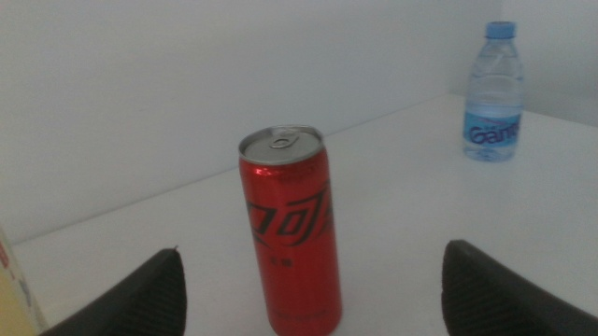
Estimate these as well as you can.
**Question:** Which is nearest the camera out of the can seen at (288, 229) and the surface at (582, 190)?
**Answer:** The can seen at (288, 229)

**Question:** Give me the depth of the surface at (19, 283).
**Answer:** 260 millimeters

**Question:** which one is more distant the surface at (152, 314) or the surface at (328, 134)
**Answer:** The surface at (328, 134)

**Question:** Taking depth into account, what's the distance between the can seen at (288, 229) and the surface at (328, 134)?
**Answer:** 415 millimeters

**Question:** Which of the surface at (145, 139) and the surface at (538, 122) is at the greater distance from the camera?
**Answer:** The surface at (538, 122)

